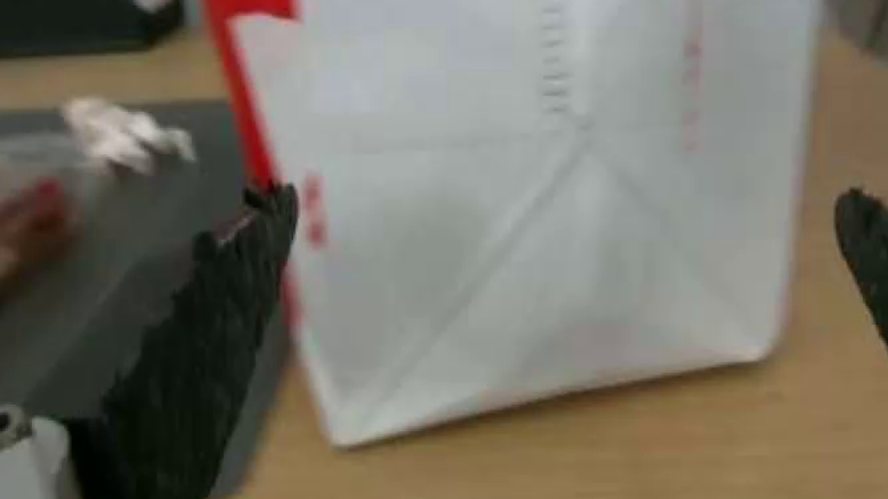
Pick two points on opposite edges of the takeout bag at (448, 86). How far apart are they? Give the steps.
Physical size ≈ 23.3 cm
Opposite edges: (232, 86), (808, 86)
Size in pixels = 808 - 232 = 576 px
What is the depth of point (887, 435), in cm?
27.7
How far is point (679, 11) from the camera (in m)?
0.240
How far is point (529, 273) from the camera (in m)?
0.261
